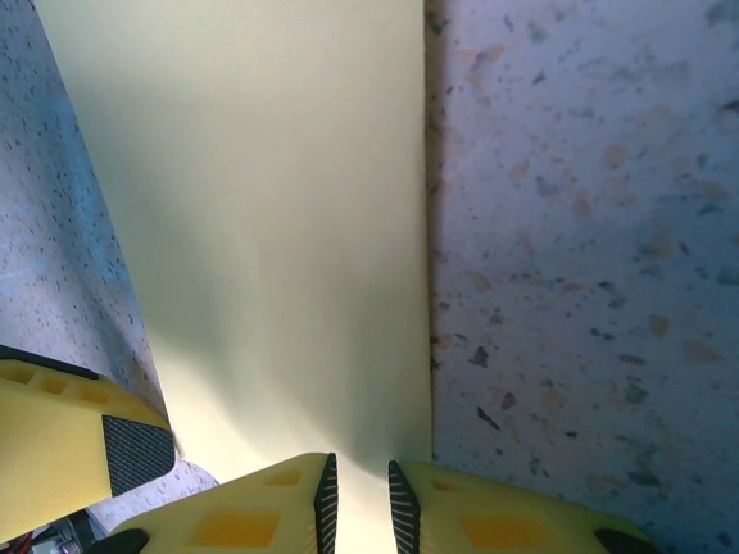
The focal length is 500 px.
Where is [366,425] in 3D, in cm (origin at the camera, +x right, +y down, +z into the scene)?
(-0.1, 2.7, 9.2)

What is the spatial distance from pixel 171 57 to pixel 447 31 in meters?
0.06

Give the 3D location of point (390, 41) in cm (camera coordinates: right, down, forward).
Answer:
(0.3, -2.9, 6.2)

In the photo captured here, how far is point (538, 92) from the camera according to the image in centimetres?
5.3

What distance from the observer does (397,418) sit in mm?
85

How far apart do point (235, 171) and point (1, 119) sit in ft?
0.42

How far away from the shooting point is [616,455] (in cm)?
6.2

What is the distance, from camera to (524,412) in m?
0.07

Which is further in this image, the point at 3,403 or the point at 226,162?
the point at 3,403

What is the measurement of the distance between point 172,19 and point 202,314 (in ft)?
0.20

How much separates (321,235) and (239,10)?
36 mm

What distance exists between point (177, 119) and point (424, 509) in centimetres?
8.2

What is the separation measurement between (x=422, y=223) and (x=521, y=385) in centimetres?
2.5

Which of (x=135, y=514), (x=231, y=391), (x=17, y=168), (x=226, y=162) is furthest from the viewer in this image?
(x=135, y=514)

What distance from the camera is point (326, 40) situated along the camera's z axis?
6.9 cm

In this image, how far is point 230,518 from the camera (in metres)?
0.07

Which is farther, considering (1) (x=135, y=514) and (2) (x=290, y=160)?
(1) (x=135, y=514)

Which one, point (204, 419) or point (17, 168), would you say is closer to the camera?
point (204, 419)

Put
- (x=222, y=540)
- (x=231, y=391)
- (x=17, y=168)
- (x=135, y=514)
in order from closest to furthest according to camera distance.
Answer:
1. (x=222, y=540)
2. (x=231, y=391)
3. (x=17, y=168)
4. (x=135, y=514)

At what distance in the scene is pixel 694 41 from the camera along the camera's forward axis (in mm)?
44

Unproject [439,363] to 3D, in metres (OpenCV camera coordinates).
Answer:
(0.011, 0.013, 0.076)

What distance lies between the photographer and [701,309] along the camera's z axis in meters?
0.05

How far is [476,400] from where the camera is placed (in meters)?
0.07
